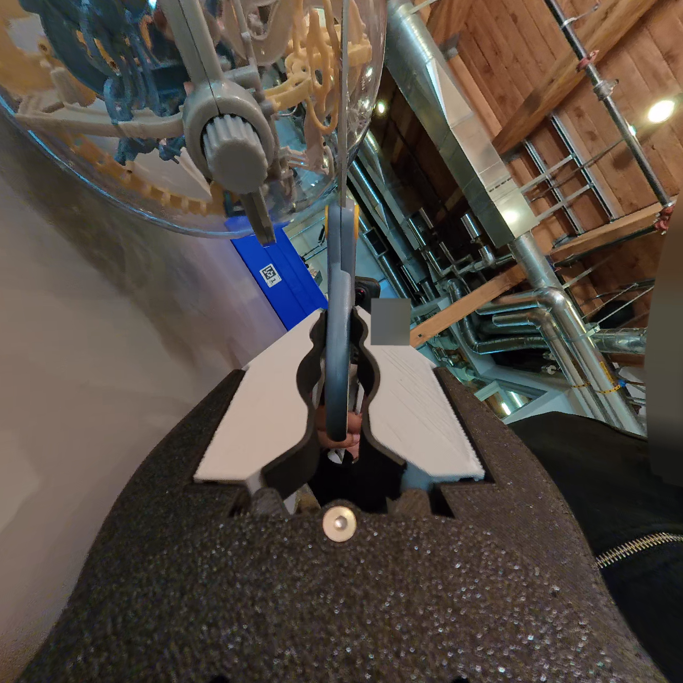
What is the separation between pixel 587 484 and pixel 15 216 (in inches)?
15.06

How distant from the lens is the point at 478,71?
9.687 feet

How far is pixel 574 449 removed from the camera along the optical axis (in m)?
0.275

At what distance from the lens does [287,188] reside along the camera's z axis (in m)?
0.129

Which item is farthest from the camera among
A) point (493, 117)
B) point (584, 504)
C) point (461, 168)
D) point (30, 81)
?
point (493, 117)

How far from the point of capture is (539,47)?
236.8 centimetres

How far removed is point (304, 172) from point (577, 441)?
0.347 m

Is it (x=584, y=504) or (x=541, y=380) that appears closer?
(x=584, y=504)

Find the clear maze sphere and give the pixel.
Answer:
[177, 111]

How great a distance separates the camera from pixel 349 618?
0.135 feet

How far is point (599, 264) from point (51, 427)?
12.532 feet

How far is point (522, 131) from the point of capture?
2.641 metres

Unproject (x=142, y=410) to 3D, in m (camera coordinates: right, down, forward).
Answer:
(-0.077, 0.027, 0.111)

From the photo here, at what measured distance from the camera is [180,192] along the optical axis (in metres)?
0.118

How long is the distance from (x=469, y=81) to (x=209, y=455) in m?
4.330

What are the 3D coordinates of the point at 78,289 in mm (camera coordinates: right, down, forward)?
(-108, -21, 117)

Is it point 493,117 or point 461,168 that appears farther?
point 493,117

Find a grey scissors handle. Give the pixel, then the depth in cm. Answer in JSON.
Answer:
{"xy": [339, 332], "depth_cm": 12.3}

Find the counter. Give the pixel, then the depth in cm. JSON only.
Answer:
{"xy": [92, 351], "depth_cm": 10.5}

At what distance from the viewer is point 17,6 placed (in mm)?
85
